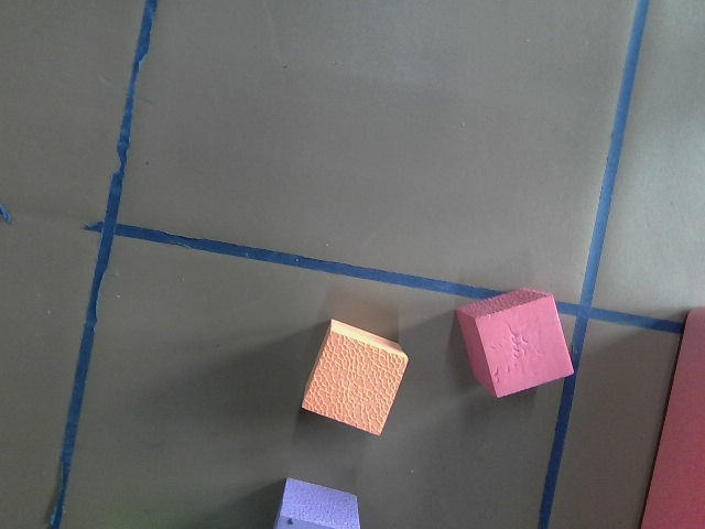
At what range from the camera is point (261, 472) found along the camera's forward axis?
1.382 feet

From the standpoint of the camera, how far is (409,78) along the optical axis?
420mm

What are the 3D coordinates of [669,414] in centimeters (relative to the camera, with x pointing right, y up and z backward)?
(26.6, -12.8, -42.8)

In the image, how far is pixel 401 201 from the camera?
0.42 meters

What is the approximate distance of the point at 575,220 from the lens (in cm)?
42.8

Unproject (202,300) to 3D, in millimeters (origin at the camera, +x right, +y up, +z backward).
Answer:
(-124, -31, -417)

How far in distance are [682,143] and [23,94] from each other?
1.789 ft

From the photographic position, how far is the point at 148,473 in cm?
41.7

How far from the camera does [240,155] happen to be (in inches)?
16.37

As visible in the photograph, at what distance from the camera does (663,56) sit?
427 millimetres

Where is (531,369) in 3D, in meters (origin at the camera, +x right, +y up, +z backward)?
(0.129, -0.078, -0.370)

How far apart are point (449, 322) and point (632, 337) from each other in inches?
6.21

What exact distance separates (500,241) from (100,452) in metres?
0.37

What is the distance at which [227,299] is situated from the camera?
0.42 metres

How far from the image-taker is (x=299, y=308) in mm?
420

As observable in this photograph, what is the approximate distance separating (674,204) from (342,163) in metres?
0.28

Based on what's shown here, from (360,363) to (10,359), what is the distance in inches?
11.33

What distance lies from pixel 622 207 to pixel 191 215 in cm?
36.0
